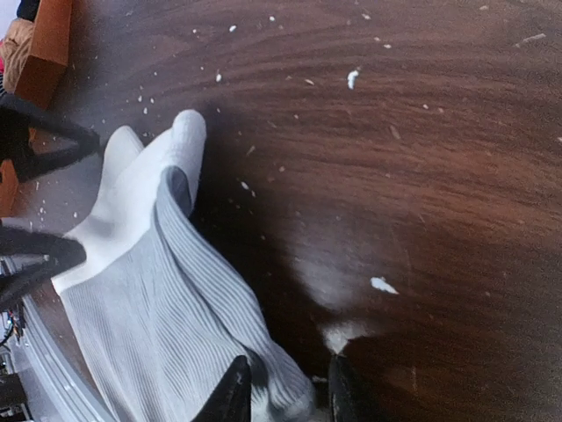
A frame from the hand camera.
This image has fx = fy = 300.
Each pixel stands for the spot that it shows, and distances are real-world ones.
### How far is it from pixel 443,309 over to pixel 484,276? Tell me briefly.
Pixel 443,309 and pixel 484,276 are 0.016 m apart.

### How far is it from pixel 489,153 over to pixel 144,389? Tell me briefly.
Pixel 489,153 and pixel 144,389 are 0.189 m apart.

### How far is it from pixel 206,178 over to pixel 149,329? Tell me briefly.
Pixel 206,178 and pixel 149,329 are 0.078 m apart.

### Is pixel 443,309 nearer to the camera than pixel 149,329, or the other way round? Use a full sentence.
Of pixel 149,329 and pixel 443,309, the camera is closer to pixel 443,309.

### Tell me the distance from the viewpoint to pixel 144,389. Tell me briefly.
Along the camera's viewing axis, pixel 144,389 is 0.132 m out.

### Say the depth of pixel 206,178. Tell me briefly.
Pixel 206,178 lies at roughly 0.123 m from the camera.

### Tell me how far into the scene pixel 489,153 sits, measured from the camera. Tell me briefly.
Along the camera's viewing axis, pixel 489,153 is 0.072 m out.

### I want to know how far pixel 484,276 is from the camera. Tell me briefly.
The scene depth at pixel 484,276 is 0.072 m.

